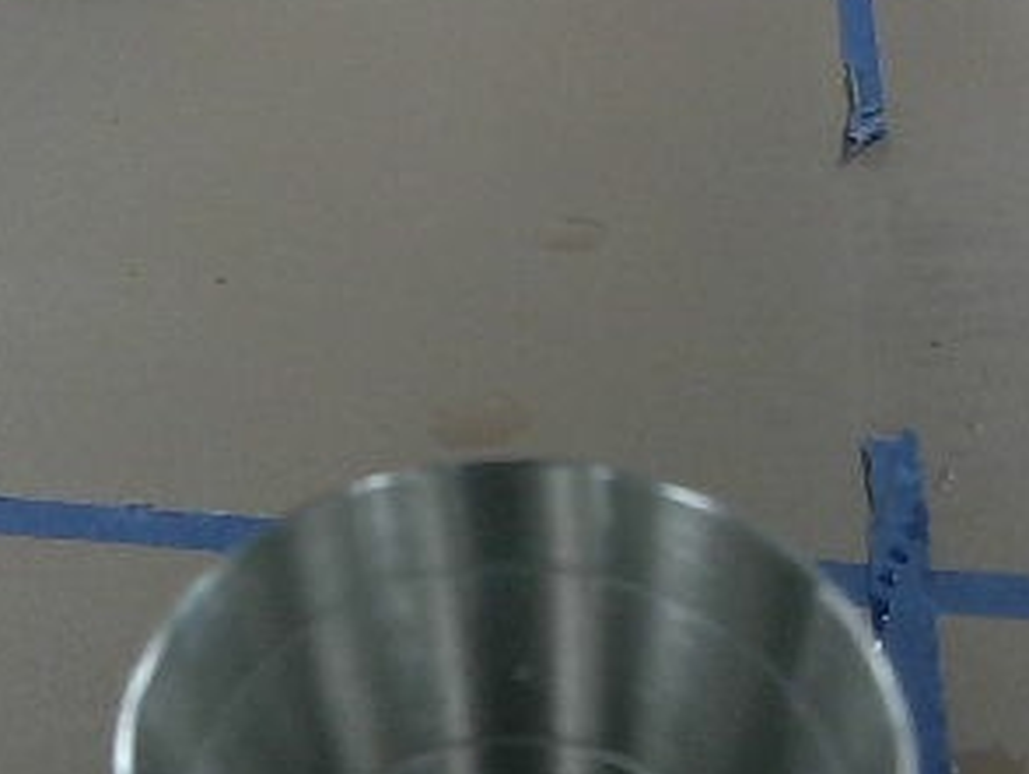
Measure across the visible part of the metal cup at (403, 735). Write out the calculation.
True size ≈ 5.2 cm
Edges: (113, 735), (911, 735)
Size in the image = 911 - 113 = 798 px
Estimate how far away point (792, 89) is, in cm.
43.4
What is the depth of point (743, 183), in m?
0.393
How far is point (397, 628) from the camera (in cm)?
12.9
